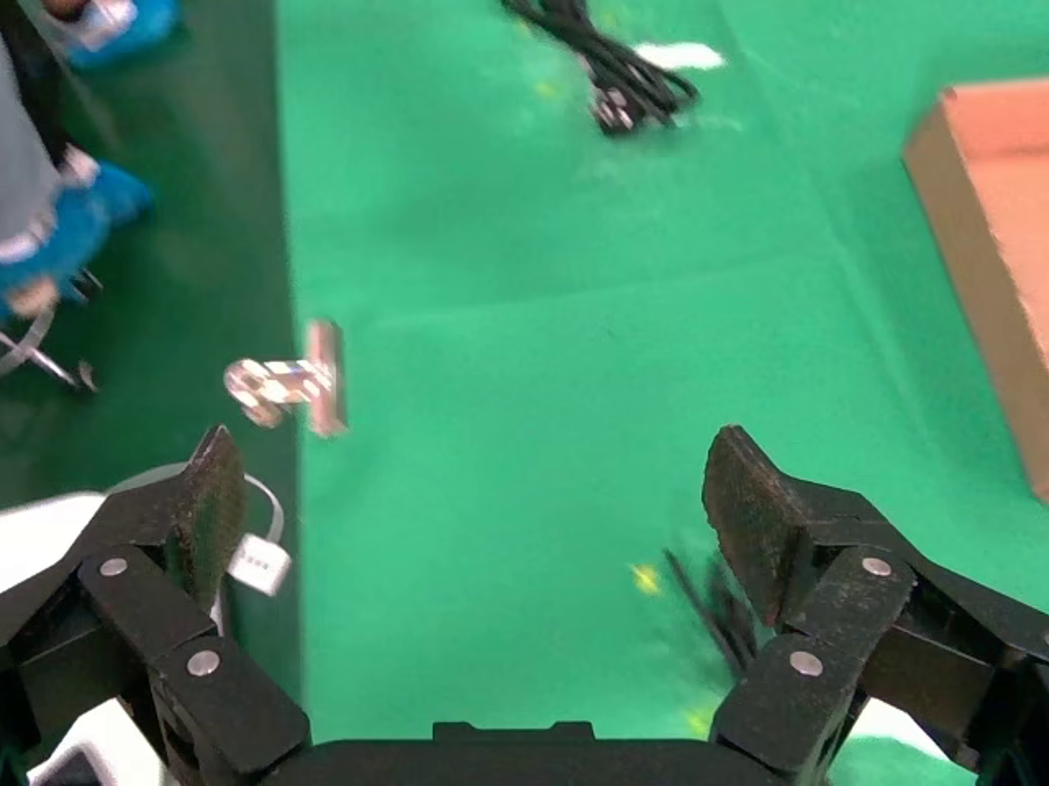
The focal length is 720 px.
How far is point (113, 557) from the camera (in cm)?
10.0
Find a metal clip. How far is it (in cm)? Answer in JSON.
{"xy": [272, 385], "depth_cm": 39.7}
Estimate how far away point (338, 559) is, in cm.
37.5
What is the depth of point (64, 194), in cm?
119.9
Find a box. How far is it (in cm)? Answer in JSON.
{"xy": [1010, 148], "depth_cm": 44.2}
